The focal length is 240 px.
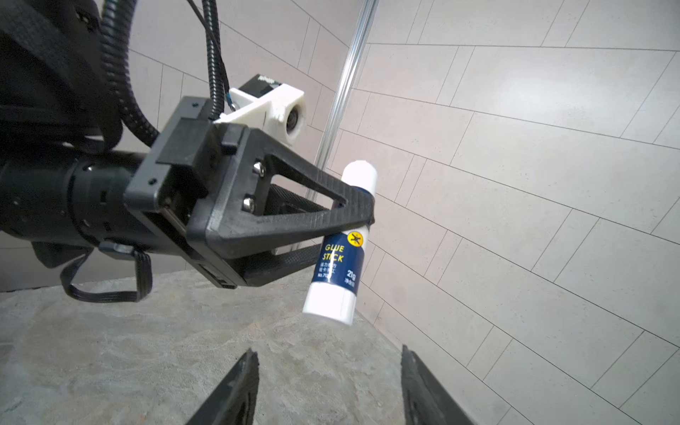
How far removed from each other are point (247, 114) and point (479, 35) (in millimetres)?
656

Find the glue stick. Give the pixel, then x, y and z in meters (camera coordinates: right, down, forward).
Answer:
[338, 265], at (0.005, 0.017, 0.121)

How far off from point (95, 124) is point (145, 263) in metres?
0.075

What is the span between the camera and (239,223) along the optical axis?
0.109 metres

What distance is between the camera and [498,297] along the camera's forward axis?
1.727 ft

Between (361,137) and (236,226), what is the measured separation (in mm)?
728

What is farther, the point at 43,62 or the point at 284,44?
the point at 284,44

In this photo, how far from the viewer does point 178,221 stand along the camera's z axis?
11.0cm

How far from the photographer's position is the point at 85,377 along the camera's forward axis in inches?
13.84

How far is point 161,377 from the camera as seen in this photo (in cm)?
38.6

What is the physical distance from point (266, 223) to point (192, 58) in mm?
597

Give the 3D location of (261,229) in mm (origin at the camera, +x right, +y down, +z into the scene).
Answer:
(-31, 0, 112)

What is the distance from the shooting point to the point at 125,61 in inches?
4.62

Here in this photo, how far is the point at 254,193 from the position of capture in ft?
0.387

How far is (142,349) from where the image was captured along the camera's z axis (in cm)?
41.5

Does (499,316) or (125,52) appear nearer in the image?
(125,52)

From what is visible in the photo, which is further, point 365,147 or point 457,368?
point 365,147

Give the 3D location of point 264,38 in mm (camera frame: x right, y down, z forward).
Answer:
(-159, -448, 599)
